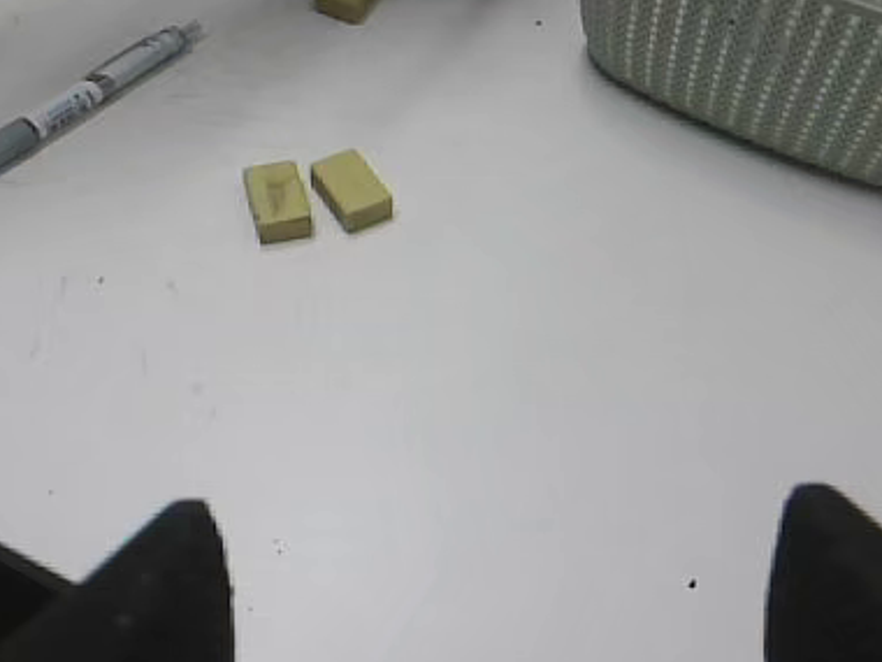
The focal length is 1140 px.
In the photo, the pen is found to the left of the gripper.
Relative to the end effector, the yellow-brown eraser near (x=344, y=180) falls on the left.
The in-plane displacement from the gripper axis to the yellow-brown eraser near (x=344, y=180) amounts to 0.059 m to the left and 0.056 m down.
